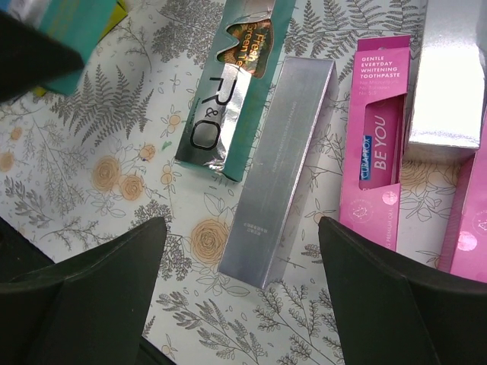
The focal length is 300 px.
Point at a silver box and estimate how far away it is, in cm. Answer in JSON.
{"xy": [276, 188], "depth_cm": 20.8}
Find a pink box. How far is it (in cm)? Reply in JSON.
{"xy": [370, 186], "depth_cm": 20.0}
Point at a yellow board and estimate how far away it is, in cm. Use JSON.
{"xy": [119, 14], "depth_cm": 35.0}
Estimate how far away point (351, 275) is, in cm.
10.3
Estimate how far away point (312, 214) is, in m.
0.239
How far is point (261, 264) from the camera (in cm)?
20.2
